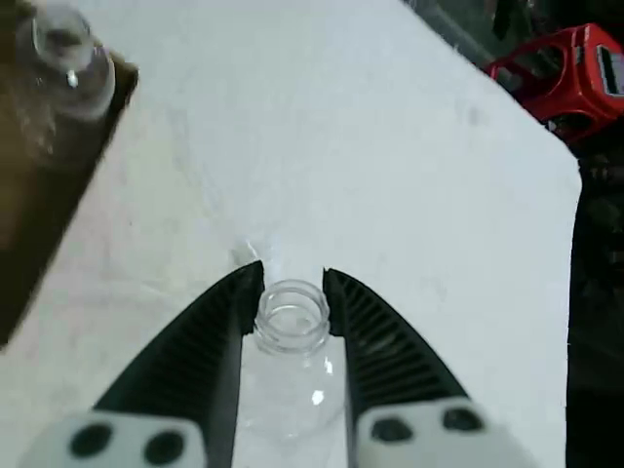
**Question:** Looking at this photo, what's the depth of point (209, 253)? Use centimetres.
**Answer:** I'd say 30.9cm.

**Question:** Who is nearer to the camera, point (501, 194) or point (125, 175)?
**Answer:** Closer: point (125, 175)

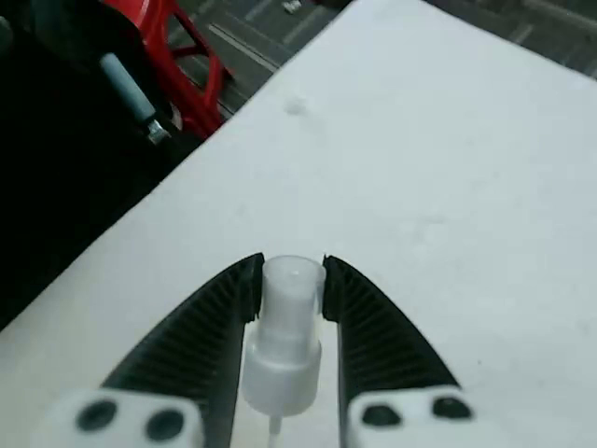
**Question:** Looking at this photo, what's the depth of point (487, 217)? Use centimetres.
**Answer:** I'd say 34.9cm.

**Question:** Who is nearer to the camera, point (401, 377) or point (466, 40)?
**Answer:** Closer: point (401, 377)

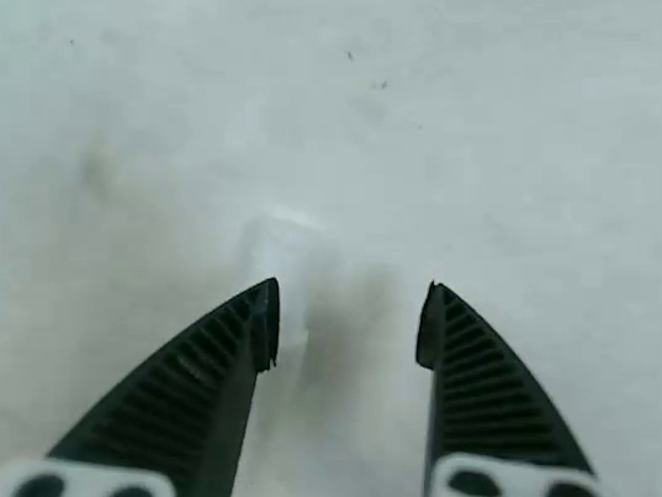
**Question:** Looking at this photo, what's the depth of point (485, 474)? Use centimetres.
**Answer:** I'd say 8.0cm.

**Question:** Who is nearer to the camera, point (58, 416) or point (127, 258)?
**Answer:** Closer: point (127, 258)

